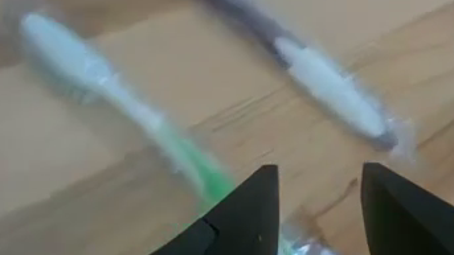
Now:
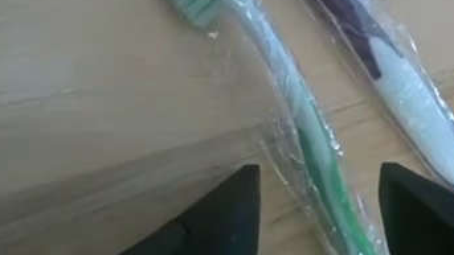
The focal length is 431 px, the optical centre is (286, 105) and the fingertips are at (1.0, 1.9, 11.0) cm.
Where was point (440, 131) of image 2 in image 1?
[349, 98]
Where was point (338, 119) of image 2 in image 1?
[261, 106]
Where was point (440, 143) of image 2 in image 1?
[352, 109]
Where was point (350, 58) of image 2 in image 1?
[263, 56]
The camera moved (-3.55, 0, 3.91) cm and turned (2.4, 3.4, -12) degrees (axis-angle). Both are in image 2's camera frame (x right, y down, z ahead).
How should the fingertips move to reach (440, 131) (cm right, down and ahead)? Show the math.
In image 1: (349, 98)
Lens distortion: small
Without the rotation = (349, 98) rotated by (-2.4, -3.4, 12) degrees = (321, 126)
Shift in x = 321 - 440 = -119 px
Pixels from centre = 321 - 286 = 35 px
Depth = (focal length * move right - pixels from centre * move ahead) / shift = (431 * (-3.55) - 35 * 3.91) / (-119) = (-1530.05 - 136.85) / (-119) = -1666.9 / (-119) = 14.0 cm
Right of the camera = (x - centre x) * depth / focal length = (440 - 286) * 14.0 / 431 = 5.0 cm
Down from the camera = (y - centre y) * depth / focal length = (131 - 105) * 14.0 / 431 = 0.8 cm
From the fingertips = (right, down, depth) - fingertips = (5.0, 0.8, 14.0) - (1.0, 1.9, 11.0) = (4.0, -1.1, 3.0) cm
Between the fingers? no
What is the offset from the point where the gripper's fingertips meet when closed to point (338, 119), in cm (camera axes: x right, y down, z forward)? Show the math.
In image 1: (261, 106)
Lens distortion: small
Without the rotation = (261, 106) rotated by (-2.4, -3.4, 12) degrees = (234, 116)
Shift in x = 234 - 338 = -104 px
Pixels from centre = 234 - 286 = -52 px
Depth = (focal length * move right - pixels from centre * move ahead) / shift = (431 * (-3.55) - (-52) * 3.91) / (-104) = (-1530.05 - (-203.32)) / (-104) = -1326.73 / (-104) = 12.8 cm
Right of the camera = (x - centre x) * depth / focal length = (338 - 286) * 12.8 / 431 = 1.5 cm
Down from the camera = (y - centre y) * depth / focal length = (119 - 105) * 12.8 / 431 = 0.4 cm
From the fingertips = (right, down, depth) - fingertips = (1.5, 0.4, 12.8) - (1.0, 1.9, 11.0) = (0.5, -1.5, 1.8) cm
Between the fingers? no
